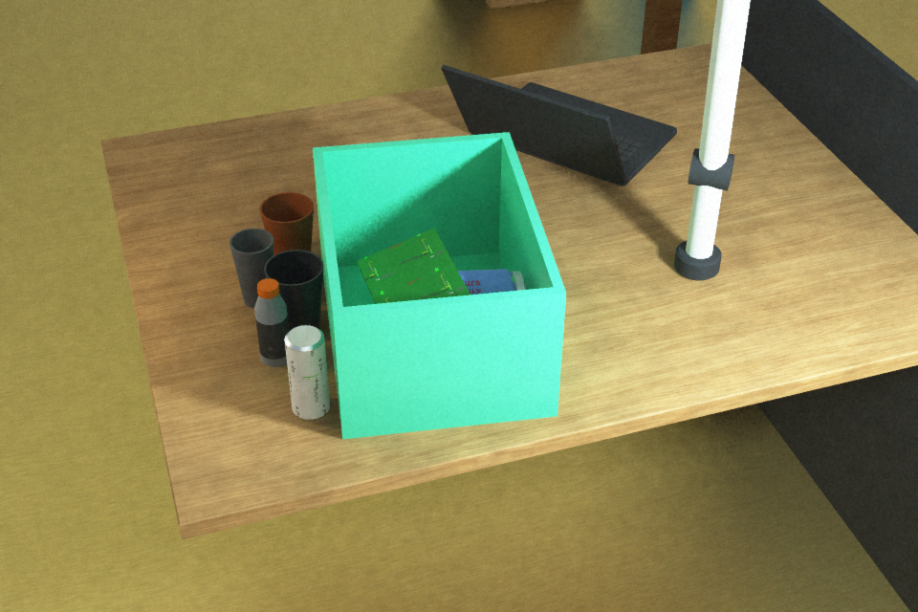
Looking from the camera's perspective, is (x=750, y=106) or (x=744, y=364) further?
(x=750, y=106)

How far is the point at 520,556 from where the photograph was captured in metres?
2.455

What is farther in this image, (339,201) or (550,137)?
(550,137)

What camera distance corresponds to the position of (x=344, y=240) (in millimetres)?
2000

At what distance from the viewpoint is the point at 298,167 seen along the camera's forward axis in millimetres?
2262

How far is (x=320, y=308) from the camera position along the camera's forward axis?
1895 millimetres

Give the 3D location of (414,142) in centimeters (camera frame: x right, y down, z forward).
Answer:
(-6.7, -24.8, 191.5)

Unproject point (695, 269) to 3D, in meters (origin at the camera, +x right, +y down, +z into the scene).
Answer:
(0.372, -0.058, 1.992)

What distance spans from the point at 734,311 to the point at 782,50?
2.275ft

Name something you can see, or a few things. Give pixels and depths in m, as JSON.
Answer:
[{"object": "laptop", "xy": [559, 126], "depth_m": 2.141}]

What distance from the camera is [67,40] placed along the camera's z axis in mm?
4113

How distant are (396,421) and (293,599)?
31.08 inches

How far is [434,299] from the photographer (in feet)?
5.310

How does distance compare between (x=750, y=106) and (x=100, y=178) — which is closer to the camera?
(x=750, y=106)

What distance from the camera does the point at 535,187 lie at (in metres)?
2.214

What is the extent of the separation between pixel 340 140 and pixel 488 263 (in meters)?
0.463

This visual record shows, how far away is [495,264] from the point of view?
2037 mm

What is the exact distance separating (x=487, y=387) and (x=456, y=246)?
38.9cm
